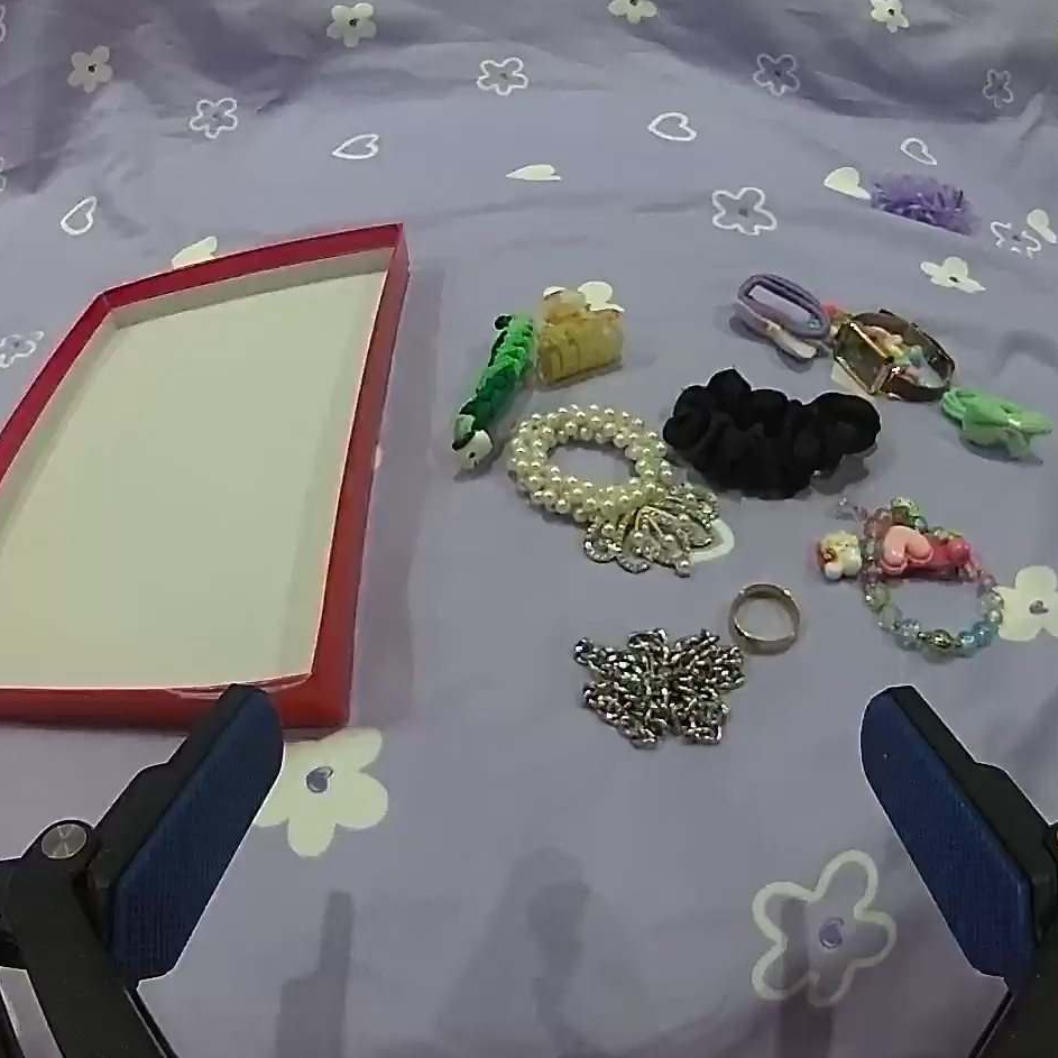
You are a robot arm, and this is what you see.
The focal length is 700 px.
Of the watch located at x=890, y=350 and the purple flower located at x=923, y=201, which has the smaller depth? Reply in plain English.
Comparing the watch located at x=890, y=350 and the purple flower located at x=923, y=201, the smaller distance from the camera belongs to the watch.
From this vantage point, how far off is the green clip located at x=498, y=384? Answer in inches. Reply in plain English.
The green clip located at x=498, y=384 appears at a camera distance of 10.8 inches.
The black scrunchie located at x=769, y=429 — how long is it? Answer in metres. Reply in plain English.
In the real world, the longest dimension of the black scrunchie located at x=769, y=429 is about 0.077 metres.
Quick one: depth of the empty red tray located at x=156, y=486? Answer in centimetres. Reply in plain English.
The estimated depth of the empty red tray located at x=156, y=486 from the camera is 27.2 centimetres.
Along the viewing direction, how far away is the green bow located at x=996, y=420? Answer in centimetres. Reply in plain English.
From where the picture was taken, the green bow located at x=996, y=420 is about 26.7 centimetres away.
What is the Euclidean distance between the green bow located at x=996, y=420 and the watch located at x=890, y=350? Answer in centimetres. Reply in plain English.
A straight line from the green bow located at x=996, y=420 to the watch located at x=890, y=350 would be 6.3 centimetres long.
